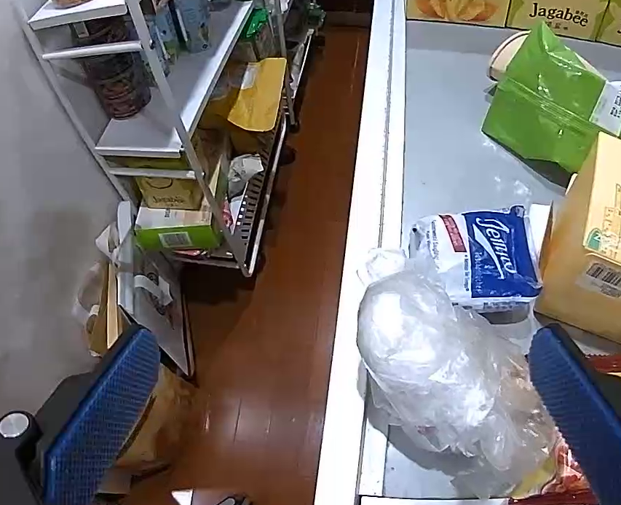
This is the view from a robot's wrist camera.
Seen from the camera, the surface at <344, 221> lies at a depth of 113 cm.
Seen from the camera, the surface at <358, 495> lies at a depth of 19 cm.
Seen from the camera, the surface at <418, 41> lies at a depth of 37 cm.
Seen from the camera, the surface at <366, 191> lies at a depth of 27 cm.
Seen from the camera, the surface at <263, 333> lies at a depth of 100 cm.
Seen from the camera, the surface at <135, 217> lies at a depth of 78 cm.
